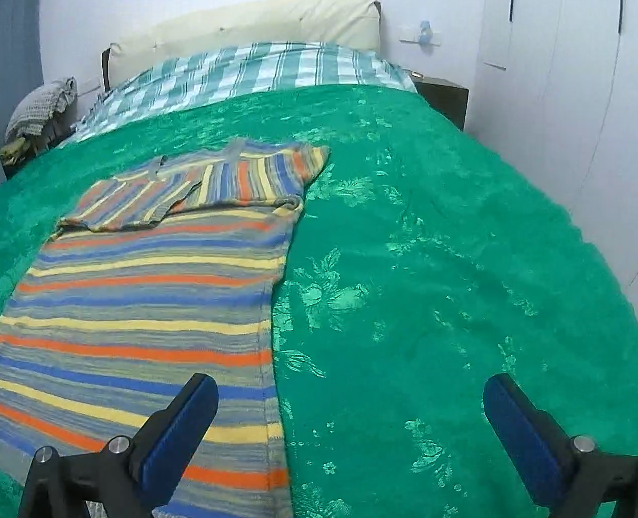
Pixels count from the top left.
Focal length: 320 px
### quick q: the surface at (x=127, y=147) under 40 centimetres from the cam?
No

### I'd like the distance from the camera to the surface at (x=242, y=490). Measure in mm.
Around 137 millimetres

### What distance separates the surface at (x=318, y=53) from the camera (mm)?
Around 1352 millimetres

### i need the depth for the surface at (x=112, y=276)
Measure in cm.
Around 28.2 centimetres

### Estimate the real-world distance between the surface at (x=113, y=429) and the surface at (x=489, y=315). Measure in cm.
Around 29.3 centimetres

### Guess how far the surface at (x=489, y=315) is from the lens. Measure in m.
Around 0.219 metres

